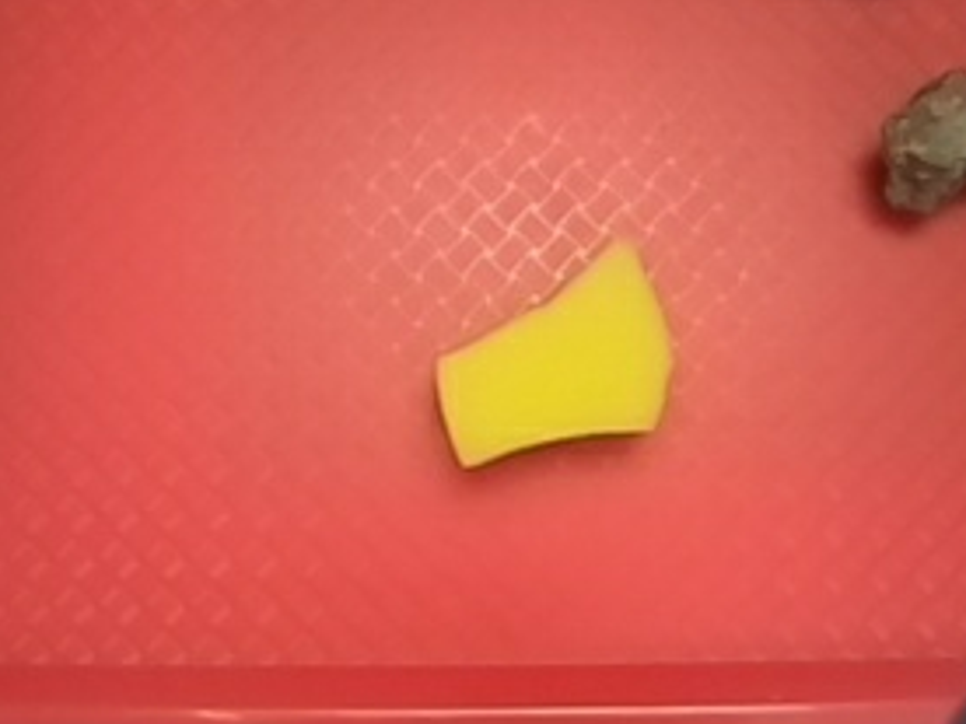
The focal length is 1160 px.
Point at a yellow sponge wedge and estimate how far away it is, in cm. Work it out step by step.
Pixel: (554, 368)
Edges: (438, 396), (666, 327)
Span in pixels = sqrt((666 - 438)^2 + (396 - 327)^2) = 238 px
Actual span ≈ 5.5 cm
Depth = focal length * actual span / span in pixels = 1160 * 5.5 / 238 = 26.8 cm
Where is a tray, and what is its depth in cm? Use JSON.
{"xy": [152, 288], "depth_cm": 29.5}
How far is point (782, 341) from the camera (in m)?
0.30
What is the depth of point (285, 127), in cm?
29.8
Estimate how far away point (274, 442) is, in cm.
29.3
